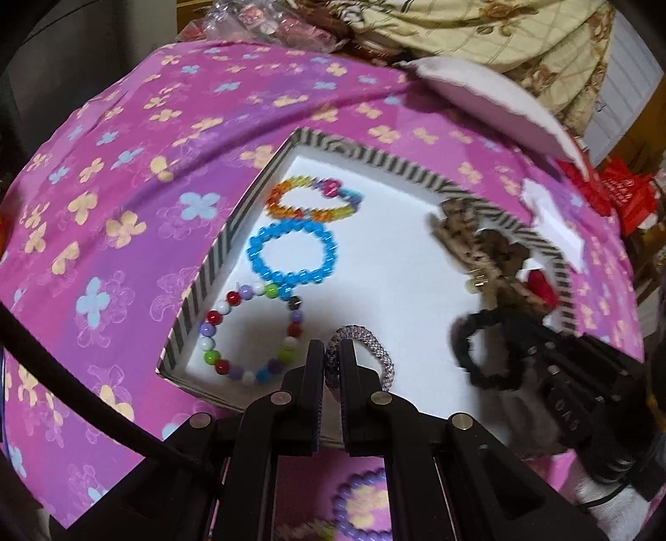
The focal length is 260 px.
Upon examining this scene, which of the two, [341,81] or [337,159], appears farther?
[341,81]

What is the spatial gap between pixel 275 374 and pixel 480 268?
19.2 centimetres

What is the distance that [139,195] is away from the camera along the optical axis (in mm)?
183

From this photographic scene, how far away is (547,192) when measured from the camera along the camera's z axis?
32.0 centimetres

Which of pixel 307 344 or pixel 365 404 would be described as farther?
pixel 307 344

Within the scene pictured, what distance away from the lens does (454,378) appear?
173mm

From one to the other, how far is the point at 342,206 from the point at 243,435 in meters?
0.20

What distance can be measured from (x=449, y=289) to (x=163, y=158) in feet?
0.97

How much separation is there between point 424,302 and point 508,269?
0.295ft

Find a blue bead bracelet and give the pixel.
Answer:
(292, 253)

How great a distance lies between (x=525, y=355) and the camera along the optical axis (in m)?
0.15

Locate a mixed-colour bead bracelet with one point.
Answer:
(252,331)

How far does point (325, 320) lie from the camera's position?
17.5 centimetres

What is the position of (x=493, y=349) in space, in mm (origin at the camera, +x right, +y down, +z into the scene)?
(140, 68, 190)

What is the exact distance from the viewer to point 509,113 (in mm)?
308

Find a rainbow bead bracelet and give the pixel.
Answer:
(314, 198)

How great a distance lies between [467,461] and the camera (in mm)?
44

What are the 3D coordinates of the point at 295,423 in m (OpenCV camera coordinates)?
(-0.011, 0.044, 0.066)

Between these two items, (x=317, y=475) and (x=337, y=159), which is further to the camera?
(x=337, y=159)

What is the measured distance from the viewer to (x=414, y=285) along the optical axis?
20.2 cm
